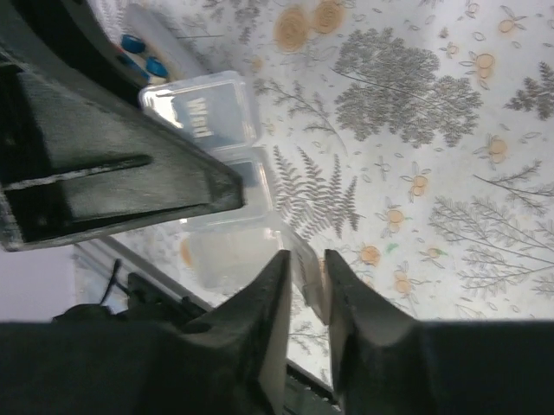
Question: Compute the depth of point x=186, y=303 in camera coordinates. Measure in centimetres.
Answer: 53 centimetres

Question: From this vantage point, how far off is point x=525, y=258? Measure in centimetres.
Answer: 25 centimetres

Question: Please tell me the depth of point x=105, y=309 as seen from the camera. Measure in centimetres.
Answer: 50 centimetres

